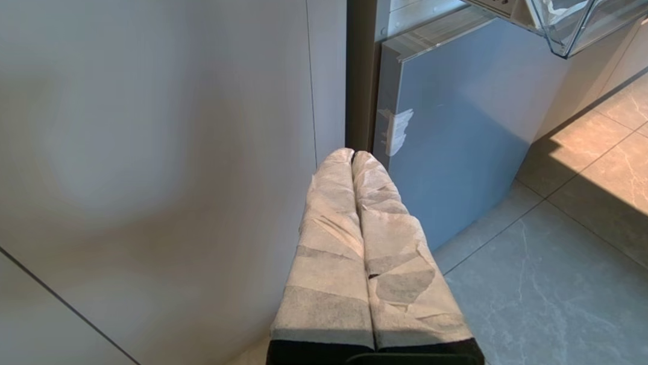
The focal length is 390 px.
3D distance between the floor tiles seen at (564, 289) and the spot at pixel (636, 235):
0.35 m
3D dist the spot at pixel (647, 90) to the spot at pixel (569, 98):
0.69 m
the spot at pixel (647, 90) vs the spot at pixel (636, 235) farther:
the spot at pixel (647, 90)
